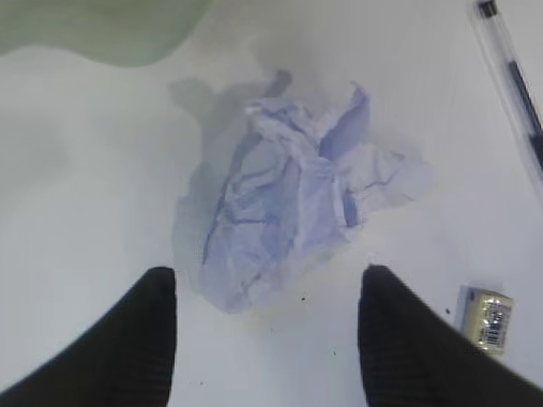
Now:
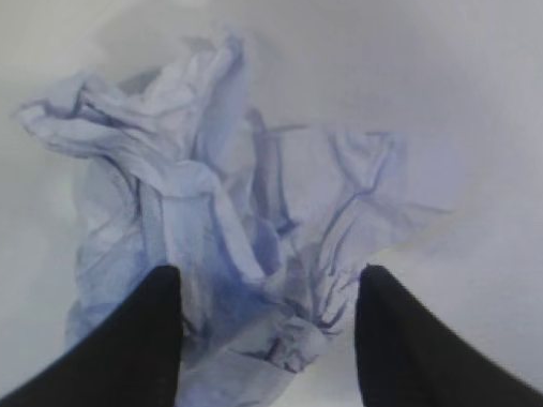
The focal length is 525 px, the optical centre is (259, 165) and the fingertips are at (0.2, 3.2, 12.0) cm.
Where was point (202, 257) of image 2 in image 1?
[316, 208]
